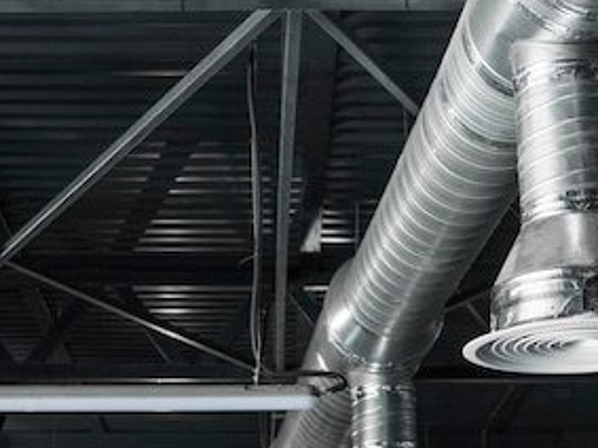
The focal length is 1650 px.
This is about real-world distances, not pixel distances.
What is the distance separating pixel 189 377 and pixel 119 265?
45.4 inches

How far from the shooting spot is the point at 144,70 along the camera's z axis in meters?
8.76

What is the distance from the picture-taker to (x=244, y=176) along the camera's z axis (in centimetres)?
1032

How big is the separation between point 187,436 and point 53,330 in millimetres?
5106

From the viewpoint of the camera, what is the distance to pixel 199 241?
11.5m

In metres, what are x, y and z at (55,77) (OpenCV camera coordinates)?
(-1.30, -0.79, 8.83)

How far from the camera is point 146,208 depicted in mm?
10756

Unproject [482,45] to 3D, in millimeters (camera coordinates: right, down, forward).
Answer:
(604, -587, 5448)

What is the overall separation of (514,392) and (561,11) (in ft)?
35.6

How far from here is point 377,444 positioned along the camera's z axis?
30.0 ft

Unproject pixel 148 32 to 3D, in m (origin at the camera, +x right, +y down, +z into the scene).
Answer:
(-0.76, -0.96, 8.32)

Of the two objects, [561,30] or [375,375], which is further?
[375,375]

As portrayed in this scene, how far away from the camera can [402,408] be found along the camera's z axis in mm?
9128

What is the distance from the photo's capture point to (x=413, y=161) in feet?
21.7

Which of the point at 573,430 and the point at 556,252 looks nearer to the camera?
the point at 556,252

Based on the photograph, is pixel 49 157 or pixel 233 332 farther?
pixel 233 332

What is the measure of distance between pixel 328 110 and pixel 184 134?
969 mm

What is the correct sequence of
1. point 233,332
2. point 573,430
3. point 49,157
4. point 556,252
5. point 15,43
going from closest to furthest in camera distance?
point 556,252
point 15,43
point 49,157
point 233,332
point 573,430

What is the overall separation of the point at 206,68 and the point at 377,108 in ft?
7.59

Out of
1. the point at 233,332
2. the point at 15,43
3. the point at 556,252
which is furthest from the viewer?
the point at 233,332

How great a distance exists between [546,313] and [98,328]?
942 cm

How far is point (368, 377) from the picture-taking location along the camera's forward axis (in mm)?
9055

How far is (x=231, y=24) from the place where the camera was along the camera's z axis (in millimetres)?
8255
